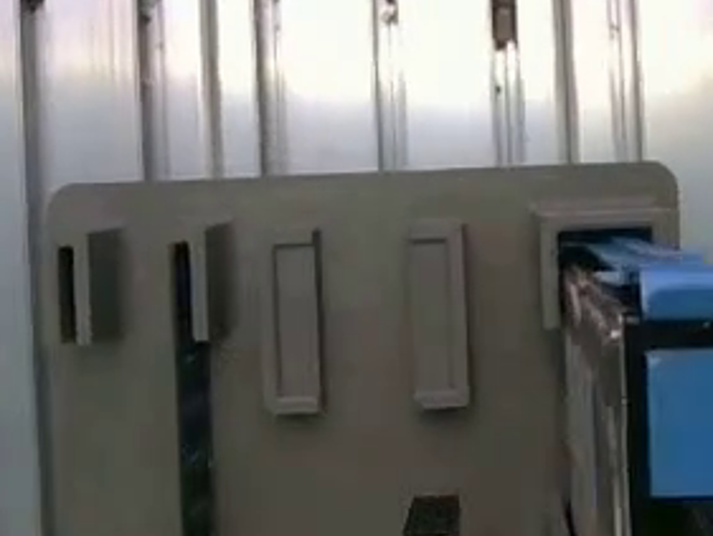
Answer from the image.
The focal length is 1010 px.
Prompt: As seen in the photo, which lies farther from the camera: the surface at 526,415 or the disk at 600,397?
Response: surface at 526,415

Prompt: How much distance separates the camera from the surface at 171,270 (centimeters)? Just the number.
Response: 31.7

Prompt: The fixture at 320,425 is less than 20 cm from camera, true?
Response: no

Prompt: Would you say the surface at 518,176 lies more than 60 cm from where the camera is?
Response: no

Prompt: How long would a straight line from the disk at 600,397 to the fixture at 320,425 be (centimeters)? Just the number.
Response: 14.9

